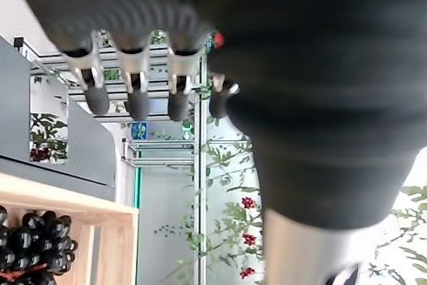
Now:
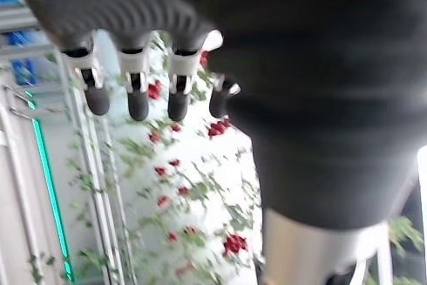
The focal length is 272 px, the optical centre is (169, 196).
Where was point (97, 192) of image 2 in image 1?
[202, 254]
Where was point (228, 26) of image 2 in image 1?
on the gripper
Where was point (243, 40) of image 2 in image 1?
on the gripper
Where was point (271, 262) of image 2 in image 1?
on the gripper
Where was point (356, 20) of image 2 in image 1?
on the gripper
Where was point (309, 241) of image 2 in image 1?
on the gripper
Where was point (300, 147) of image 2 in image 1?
on the gripper
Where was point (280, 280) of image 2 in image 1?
on the gripper
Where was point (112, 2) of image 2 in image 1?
on the gripper
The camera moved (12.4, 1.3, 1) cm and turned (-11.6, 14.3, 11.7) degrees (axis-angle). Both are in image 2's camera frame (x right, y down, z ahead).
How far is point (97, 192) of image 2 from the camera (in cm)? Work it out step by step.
Match in image 1: (202, 254)
Lens distortion: small
With the camera's turn undone = (202, 254) rotated by (11.6, -14.3, -11.7) degrees = (139, 197)
Shift in x = 139 - 97 = 42 px
Pixels from centre = 139 - 169 = -30 px
Depth = (focal length * move right - pixels from centre * move ahead) / shift = (272 * 12.4 - (-30) * 1) / 42 = (3372.8 - (-30)) / 42 = 3402.8 / 42 = 81.0 cm
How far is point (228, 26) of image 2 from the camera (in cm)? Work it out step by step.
Match in image 1: it moves with the camera, so can't triangulate
Estimated depth: about 5.9 cm
